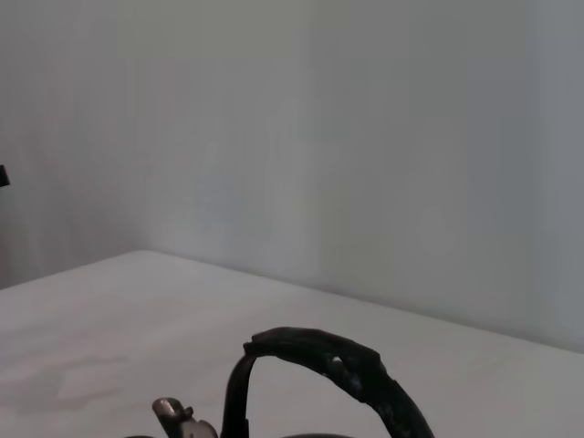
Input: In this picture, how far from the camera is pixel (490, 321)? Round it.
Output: 58 centimetres
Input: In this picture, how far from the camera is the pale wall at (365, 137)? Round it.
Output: 63 centimetres
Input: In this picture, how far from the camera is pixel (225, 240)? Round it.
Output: 86 centimetres
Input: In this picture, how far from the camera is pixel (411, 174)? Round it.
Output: 60 centimetres
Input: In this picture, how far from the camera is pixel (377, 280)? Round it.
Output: 67 centimetres
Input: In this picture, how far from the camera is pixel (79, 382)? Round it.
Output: 55 centimetres
